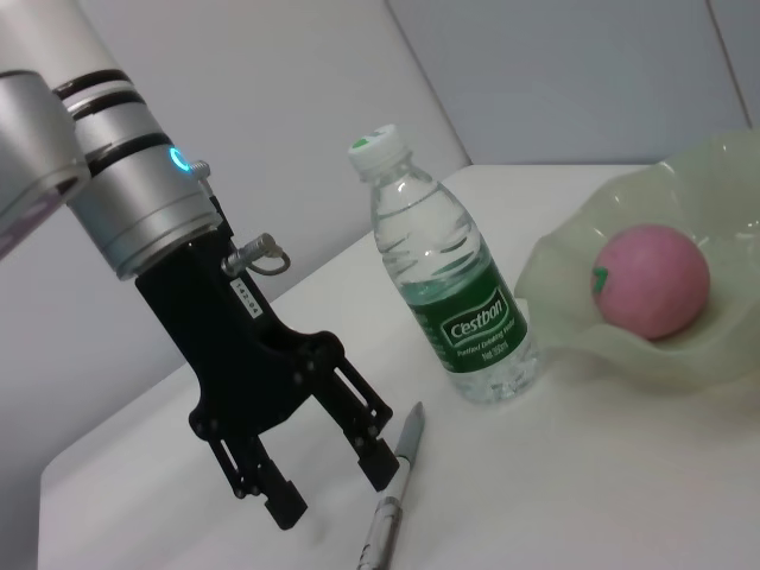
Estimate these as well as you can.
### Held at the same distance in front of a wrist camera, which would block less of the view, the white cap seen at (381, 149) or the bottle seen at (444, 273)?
the white cap

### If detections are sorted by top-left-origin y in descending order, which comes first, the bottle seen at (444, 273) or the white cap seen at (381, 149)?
the bottle

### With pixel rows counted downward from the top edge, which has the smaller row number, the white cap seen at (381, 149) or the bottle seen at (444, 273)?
the white cap

